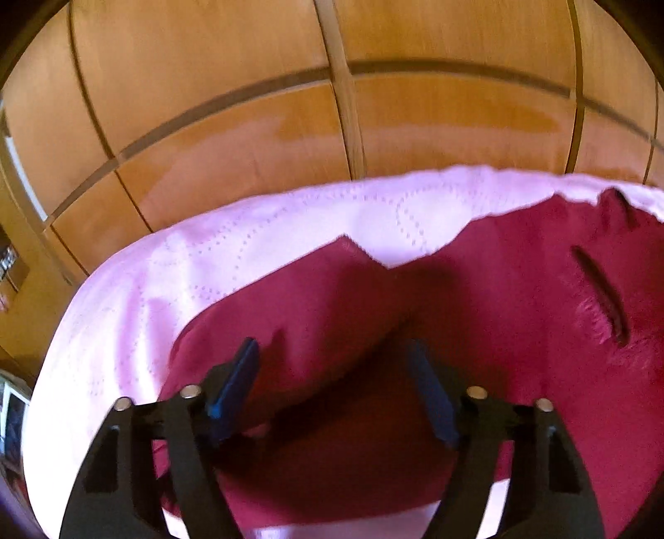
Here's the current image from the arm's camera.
**distance camera the pink bedspread located at (257, 232)**
24 cm

**Which lies at a shorter distance from the camera: the spot at pixel (119, 219) or the spot at pixel (186, 148)?**
the spot at pixel (186, 148)

**Of the two, the spot at pixel (416, 401) and the wooden wardrobe located at (249, 104), which one is farther back?**
the wooden wardrobe located at (249, 104)

**Please report the distance between the lens and the spot at pixel (401, 311).**
14 cm

**What depth would a depth sensor at the camera report for the spot at pixel (389, 217)?**
22 cm

**From where this photo was taken, how far away is the spot at pixel (384, 445)?**
10 cm

**Looking at this photo, what's the depth of the spot at pixel (340, 445)?**
10 cm

**I want to know how far the spot at pixel (416, 401) is from the wooden wardrobe located at (249, 104).**
35 cm

